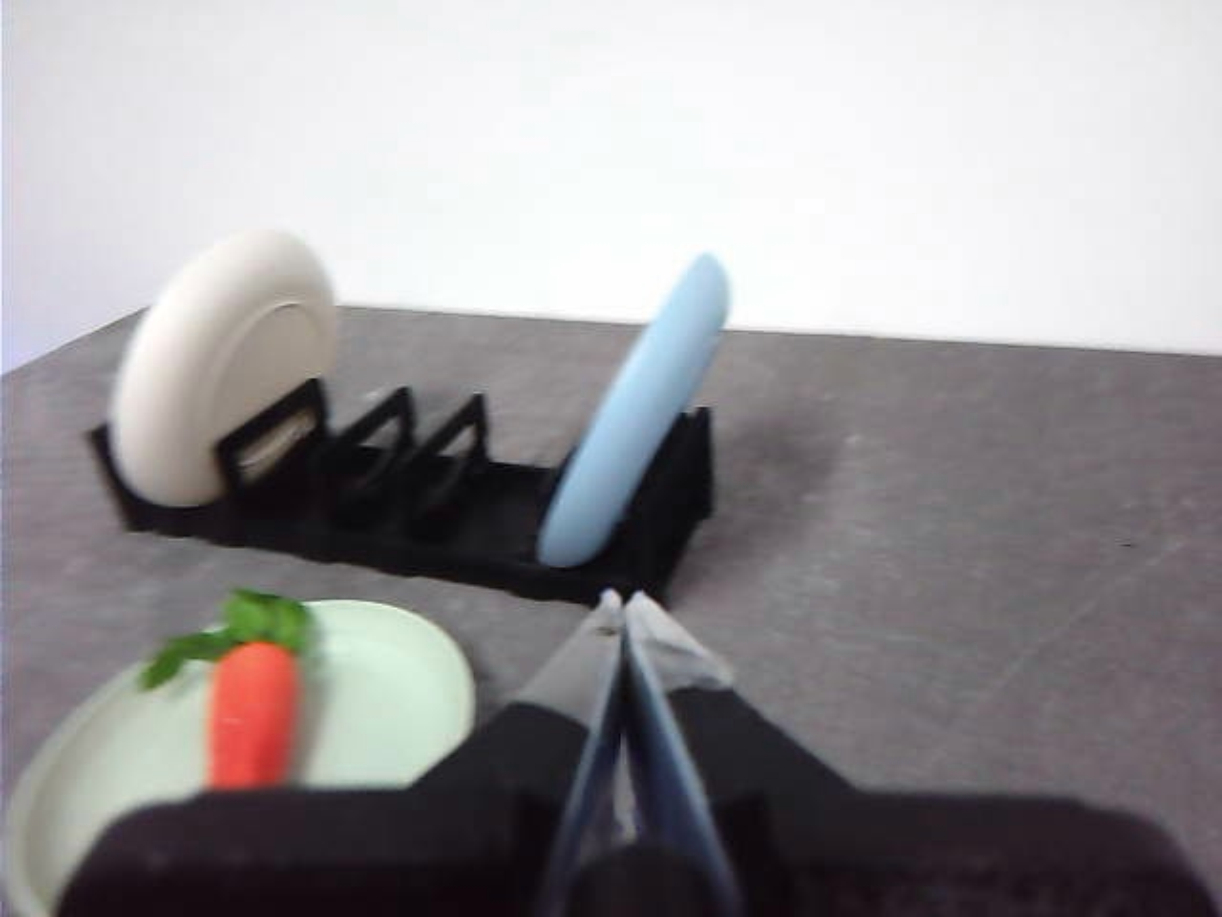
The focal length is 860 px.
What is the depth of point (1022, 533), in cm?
52.4
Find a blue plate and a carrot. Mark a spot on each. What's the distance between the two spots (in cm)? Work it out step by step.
Blue plate: pixel (659, 377), depth ≈ 39.7 cm
Carrot: pixel (252, 715), depth ≈ 40.0 cm
Difference across the image ≈ 24.5 cm
Depth difference = 40.0 - 39.7 = 0.3 cm
Straight-line distance = √(difference across the image² + depth difference²) = √(24.5² + 0.3²) = 24.5 cm
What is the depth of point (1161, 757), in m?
0.380
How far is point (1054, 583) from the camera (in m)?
0.482
